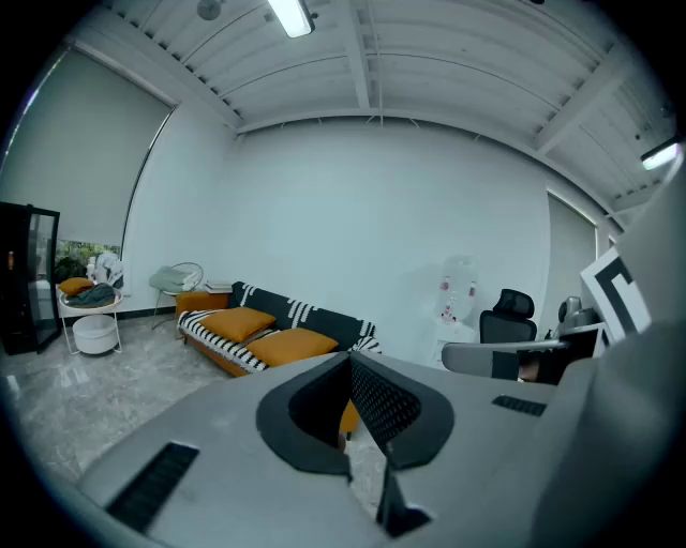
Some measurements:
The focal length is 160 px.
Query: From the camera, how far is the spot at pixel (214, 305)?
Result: ~137 centimetres
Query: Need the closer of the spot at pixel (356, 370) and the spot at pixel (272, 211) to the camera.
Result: The spot at pixel (356, 370)
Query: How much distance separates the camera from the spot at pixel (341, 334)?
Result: ~127 centimetres
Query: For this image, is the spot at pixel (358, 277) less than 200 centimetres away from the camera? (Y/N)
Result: Y
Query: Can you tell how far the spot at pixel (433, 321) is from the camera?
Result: ~103 centimetres
